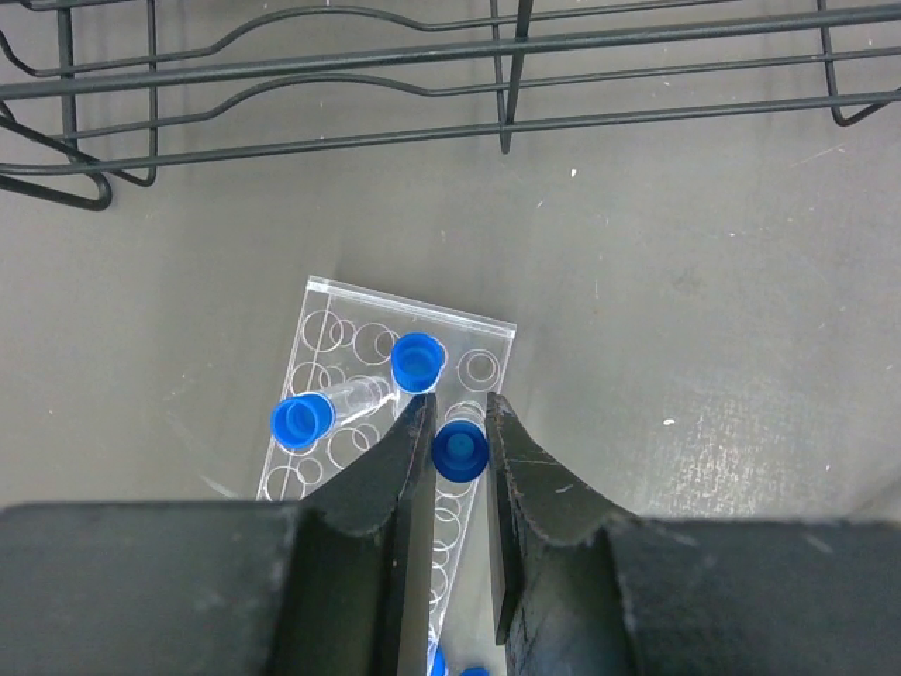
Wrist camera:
In the frame, are the jaws right or left of the test tube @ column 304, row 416?
right
With fingertips that can travel 10mm in a straight line, would the gripper fail to reach the blue cap @ column 417, row 355?
yep
